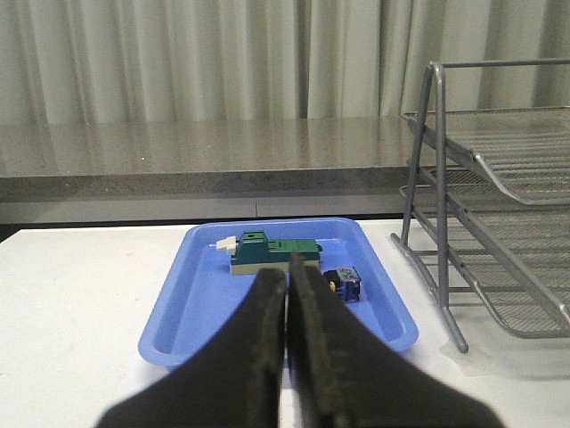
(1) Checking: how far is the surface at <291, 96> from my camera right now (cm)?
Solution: The depth is 116.3 centimetres.
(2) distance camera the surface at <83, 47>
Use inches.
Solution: 44.2 inches from the camera.
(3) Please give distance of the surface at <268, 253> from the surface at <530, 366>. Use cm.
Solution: About 30.4 centimetres apart.
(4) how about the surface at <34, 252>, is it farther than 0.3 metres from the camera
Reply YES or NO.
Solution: YES.
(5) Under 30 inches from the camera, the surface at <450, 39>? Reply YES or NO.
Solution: NO.
